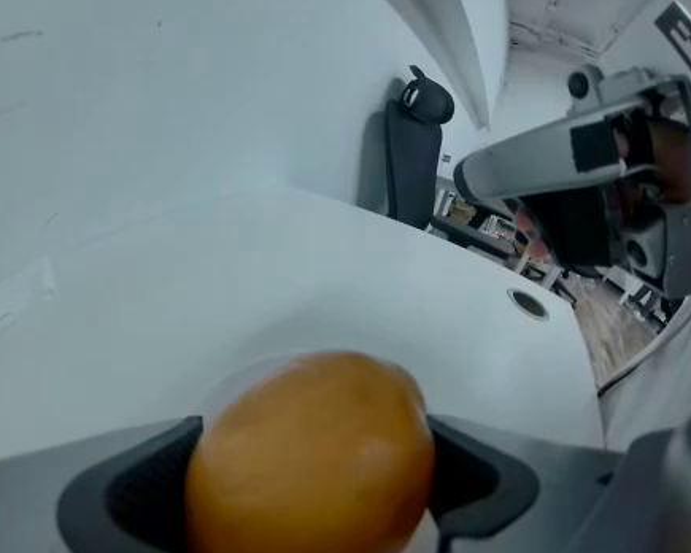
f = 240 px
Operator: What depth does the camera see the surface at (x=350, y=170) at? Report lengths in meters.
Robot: I'd say 0.729 meters.
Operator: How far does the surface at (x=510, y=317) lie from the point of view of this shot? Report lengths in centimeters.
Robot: 25.8 centimeters, roughly.
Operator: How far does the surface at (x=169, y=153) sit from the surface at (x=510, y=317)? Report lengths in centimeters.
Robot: 50.8 centimeters or so.
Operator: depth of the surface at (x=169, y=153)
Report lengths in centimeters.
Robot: 28.3 centimeters or so.
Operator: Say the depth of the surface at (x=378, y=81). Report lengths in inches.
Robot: The surface at (x=378, y=81) sits about 25.3 inches away.
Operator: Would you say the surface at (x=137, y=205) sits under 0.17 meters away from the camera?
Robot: no
